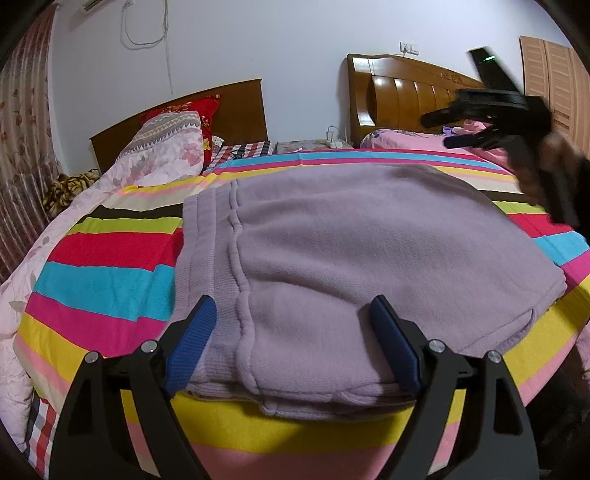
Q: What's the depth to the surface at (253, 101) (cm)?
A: 126.9 centimeters
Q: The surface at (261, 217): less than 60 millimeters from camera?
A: No
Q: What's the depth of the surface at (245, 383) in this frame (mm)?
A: 80 millimeters
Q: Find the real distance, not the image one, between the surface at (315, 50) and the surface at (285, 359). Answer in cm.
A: 167.7 centimeters
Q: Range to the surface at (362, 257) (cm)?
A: 11.7 centimeters
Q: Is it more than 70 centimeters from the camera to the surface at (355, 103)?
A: Yes
